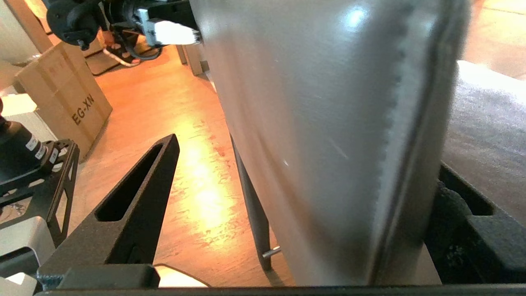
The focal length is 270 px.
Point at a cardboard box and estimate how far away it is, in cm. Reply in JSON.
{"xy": [62, 90], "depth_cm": 120.2}
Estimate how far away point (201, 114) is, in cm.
149.1
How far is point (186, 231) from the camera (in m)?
0.926
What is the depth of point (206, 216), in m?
0.964
